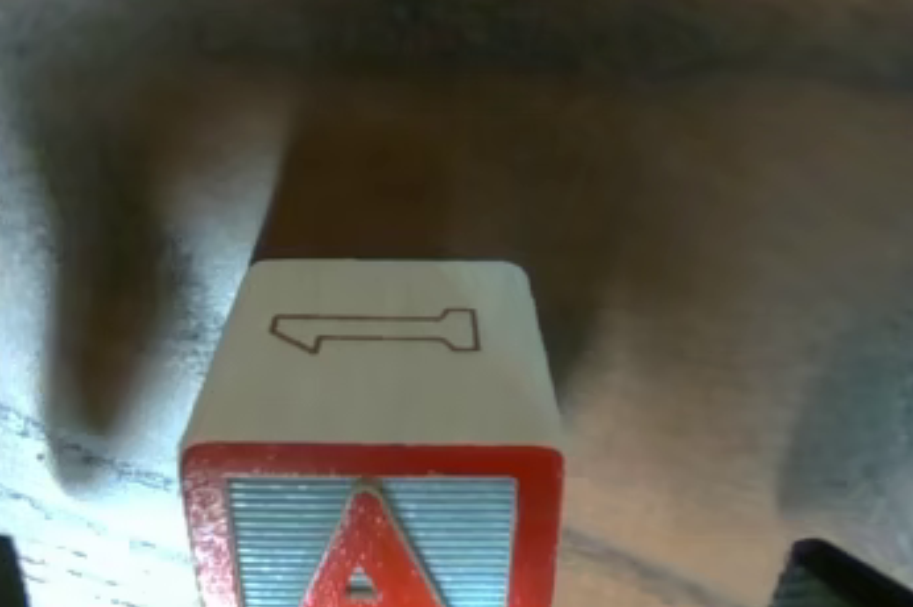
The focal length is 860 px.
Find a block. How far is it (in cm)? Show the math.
Pixel: (373, 452)
Endpoints: (183, 481), (560, 481)
Size in pixels = 560 − 183 = 377 px
Physical size ≈ 2.9 cm
Distance = focal length × physical size / size in pixels = 860 × 2.9 / 377 = 6.6 cm
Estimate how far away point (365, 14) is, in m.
0.077
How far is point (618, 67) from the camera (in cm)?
7.9
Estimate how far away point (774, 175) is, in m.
0.084
